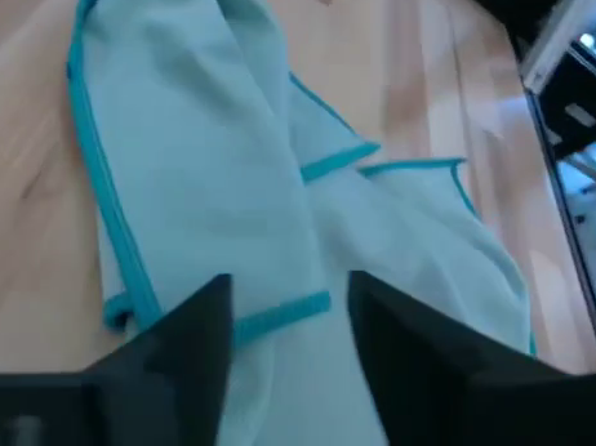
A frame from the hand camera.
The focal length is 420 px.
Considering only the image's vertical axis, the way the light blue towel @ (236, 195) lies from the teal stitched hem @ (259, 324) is up.
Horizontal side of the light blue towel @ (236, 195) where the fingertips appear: right
